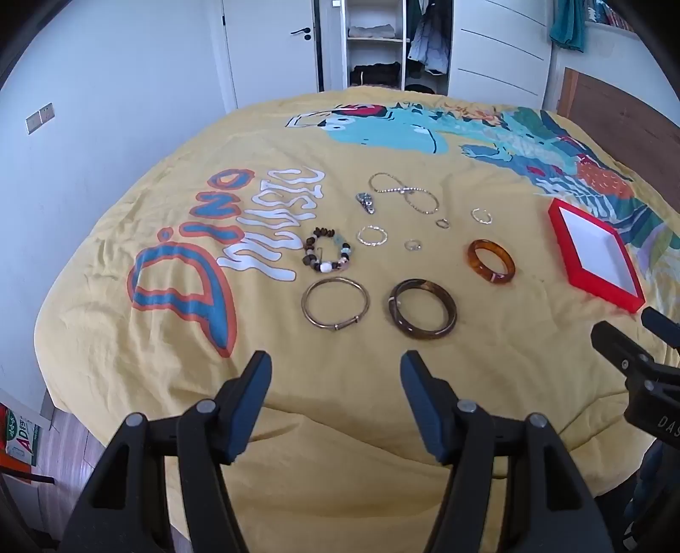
Tell me how far into the scene point [497, 468] sits, measured from the camera. -> 6.3 inches.
Tell me how far into the scene point [454, 126] sits, measured from the camera. -> 26.7 inches.
Tell me how far into the scene point [347, 109] sits, measured from the camera. -> 30.7 inches.
